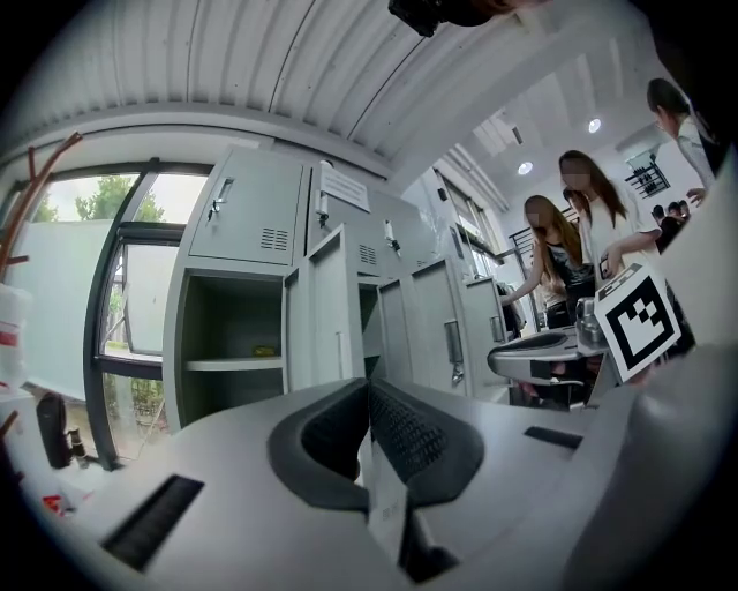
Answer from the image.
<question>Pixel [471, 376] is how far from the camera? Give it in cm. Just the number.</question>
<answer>32</answer>
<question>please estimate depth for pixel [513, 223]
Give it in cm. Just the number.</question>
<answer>429</answer>
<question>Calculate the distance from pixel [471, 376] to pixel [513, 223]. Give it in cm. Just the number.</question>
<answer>627</answer>
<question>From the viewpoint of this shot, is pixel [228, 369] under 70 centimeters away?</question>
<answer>yep</answer>
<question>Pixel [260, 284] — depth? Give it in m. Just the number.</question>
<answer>0.44</answer>
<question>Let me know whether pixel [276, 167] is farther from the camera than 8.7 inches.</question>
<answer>yep</answer>
